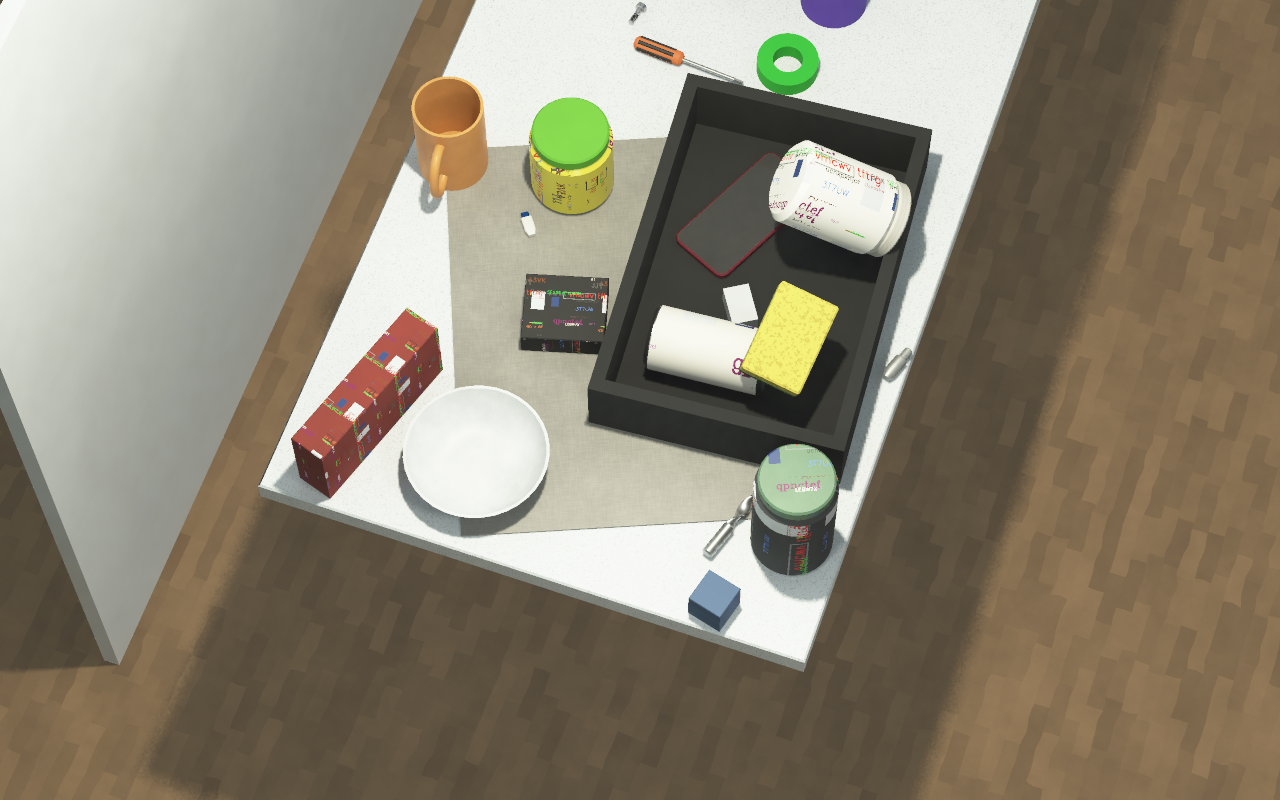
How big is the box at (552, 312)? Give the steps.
Real size: about 8.4 cm
Edges: (523, 311), (606, 316)
Apparent size = sqrt((606 - 523)^2 + (316 - 311)^2) = 83 px
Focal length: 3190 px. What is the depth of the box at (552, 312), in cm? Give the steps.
Distance from the camera = focal length * real size / apparent size = 3190 * 8.4 / 83 = 322.8 cm
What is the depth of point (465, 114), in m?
3.316
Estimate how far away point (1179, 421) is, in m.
3.944
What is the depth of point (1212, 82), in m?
4.165
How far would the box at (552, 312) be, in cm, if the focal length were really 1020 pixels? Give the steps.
Distance from the camera = focal length * real size / apparent size = 1020 * 8.4 / 83 = 103.2 cm
